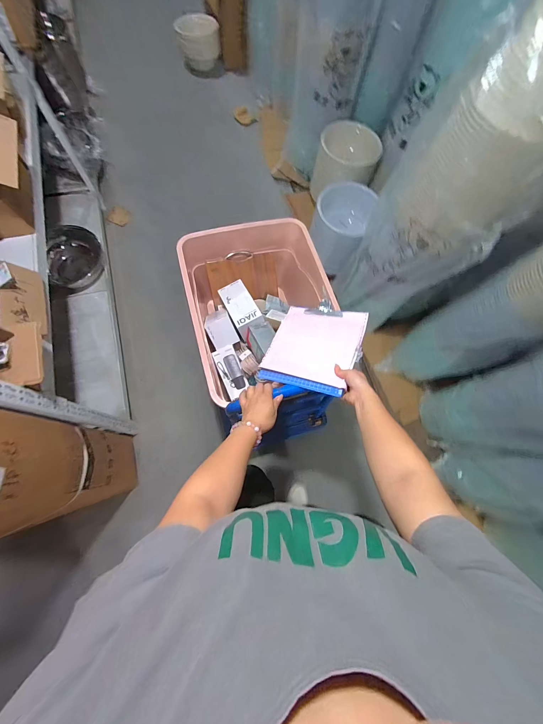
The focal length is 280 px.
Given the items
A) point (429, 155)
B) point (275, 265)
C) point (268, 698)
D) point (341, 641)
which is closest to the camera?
point (268, 698)

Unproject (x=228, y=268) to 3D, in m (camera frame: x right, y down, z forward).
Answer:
(-0.189, -0.415, 1.217)

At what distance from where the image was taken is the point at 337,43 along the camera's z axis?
1.288m

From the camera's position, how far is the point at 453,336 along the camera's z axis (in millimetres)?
1197

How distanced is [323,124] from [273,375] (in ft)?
5.523

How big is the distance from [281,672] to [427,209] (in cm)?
101.5

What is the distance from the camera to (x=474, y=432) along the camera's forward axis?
46.72 inches

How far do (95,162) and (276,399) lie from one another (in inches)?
76.34

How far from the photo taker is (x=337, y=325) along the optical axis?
0.810 metres

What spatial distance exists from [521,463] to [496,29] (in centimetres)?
122.4

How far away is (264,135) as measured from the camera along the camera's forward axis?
2133 mm

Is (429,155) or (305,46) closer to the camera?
(429,155)

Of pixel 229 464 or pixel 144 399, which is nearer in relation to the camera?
pixel 229 464

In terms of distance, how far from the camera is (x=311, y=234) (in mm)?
1535

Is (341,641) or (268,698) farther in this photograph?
(341,641)

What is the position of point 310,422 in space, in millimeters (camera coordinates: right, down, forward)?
(180, 282, 1277)

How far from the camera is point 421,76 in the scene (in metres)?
1.312

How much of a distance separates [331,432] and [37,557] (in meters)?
1.464

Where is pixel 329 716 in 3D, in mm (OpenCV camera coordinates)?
(31, 193, 150)

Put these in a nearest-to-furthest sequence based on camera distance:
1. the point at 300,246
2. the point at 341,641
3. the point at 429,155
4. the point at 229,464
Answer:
the point at 341,641
the point at 229,464
the point at 429,155
the point at 300,246

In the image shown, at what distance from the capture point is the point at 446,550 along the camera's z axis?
0.907 ft

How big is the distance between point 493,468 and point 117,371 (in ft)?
5.616

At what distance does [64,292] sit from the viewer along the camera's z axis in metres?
1.439
